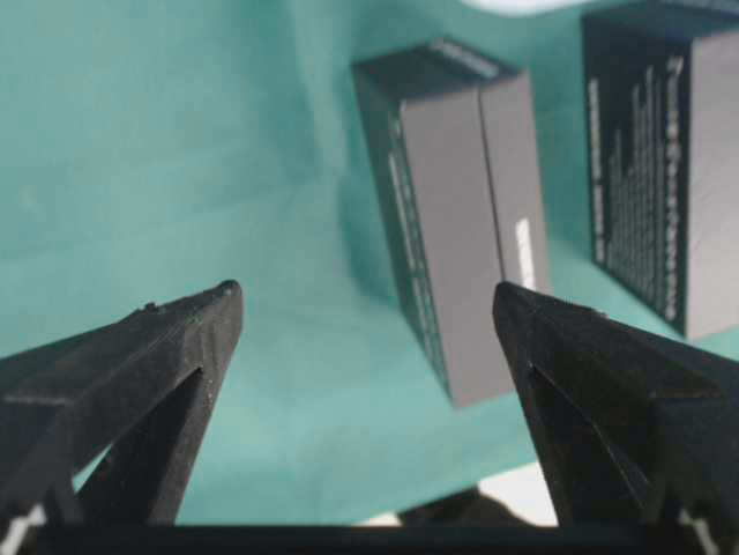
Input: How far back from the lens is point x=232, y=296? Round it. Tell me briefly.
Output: Point x=232, y=296 appears at a camera distance of 16 cm.
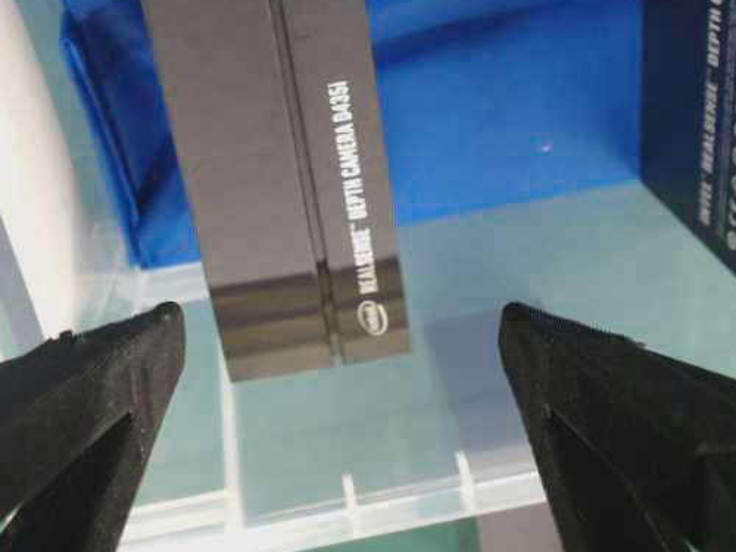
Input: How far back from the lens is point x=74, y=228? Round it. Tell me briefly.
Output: Point x=74, y=228 appears at a camera distance of 27 cm.
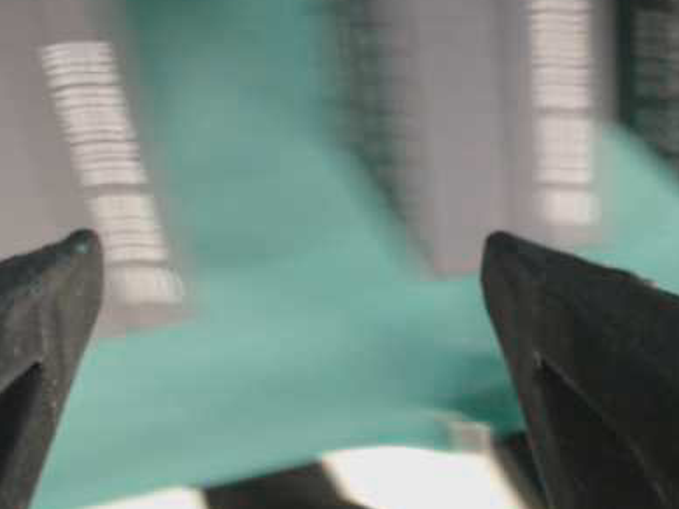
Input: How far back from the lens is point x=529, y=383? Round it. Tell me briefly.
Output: Point x=529, y=383 appears at a camera distance of 15 cm.
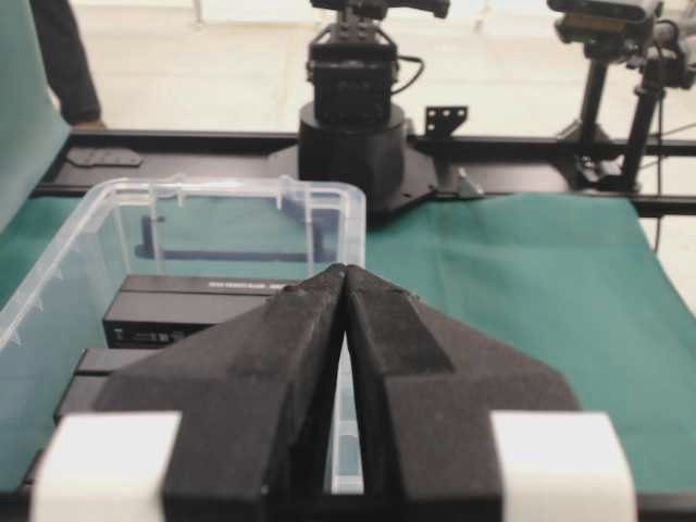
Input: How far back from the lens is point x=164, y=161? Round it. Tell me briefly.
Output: Point x=164, y=161 appears at a camera distance of 95 cm.
